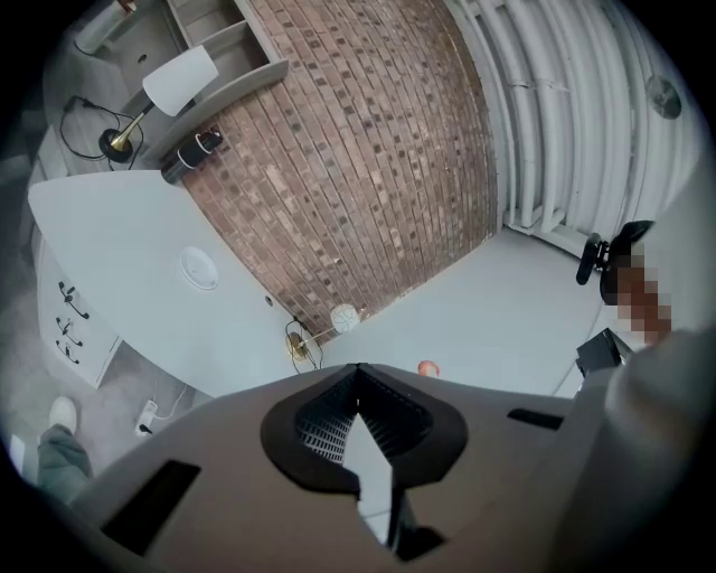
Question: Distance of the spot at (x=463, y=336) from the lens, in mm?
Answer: 911

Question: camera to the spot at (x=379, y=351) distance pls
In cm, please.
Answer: 102.5

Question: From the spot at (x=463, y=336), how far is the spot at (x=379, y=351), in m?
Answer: 0.534

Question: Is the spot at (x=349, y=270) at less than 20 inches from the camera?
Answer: No

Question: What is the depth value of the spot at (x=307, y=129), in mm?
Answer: 515

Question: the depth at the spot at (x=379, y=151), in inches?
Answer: 25.6

